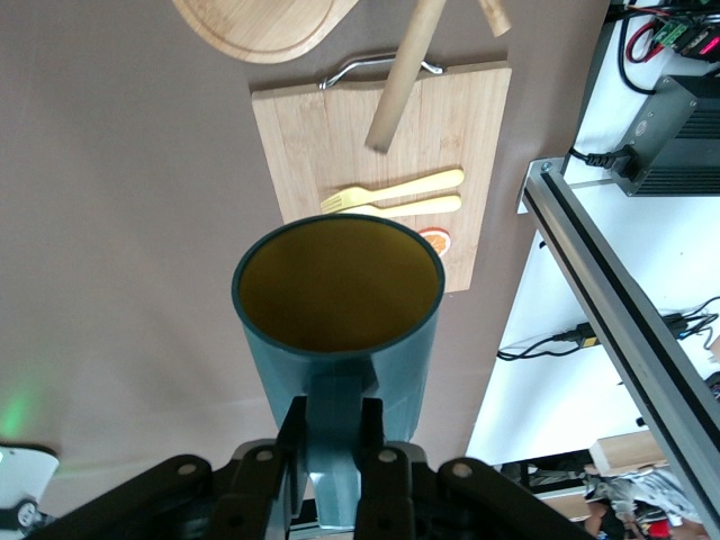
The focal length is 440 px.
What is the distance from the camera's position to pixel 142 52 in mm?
357

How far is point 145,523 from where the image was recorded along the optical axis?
9.6 cm

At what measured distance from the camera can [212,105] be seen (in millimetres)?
399

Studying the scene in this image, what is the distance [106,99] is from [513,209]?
0.455 meters

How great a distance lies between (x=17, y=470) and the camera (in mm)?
858

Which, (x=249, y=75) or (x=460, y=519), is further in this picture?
(x=249, y=75)

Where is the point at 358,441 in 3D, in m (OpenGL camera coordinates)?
(-0.002, -0.051, -0.132)

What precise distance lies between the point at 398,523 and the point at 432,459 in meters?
1.319

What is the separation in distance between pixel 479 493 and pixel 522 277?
1.986 feet

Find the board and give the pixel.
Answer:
[383, 158]

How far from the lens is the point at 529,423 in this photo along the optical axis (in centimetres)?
118.4

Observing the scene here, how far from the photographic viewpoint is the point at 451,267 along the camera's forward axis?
60.1 centimetres

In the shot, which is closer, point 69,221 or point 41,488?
point 69,221

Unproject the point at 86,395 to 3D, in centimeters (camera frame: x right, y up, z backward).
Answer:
(-48.5, -21.1, -75.5)

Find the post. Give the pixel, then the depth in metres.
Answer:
[403,77], 0.152 metres

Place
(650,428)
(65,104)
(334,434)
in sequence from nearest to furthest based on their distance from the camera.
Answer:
(334,434) → (650,428) → (65,104)

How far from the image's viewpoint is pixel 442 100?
0.409m

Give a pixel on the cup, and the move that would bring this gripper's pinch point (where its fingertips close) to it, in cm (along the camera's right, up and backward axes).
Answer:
[336,309], offset (-0.4, 4.4, -6.3)

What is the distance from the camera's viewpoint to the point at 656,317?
367mm

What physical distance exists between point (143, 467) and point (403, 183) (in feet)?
3.223
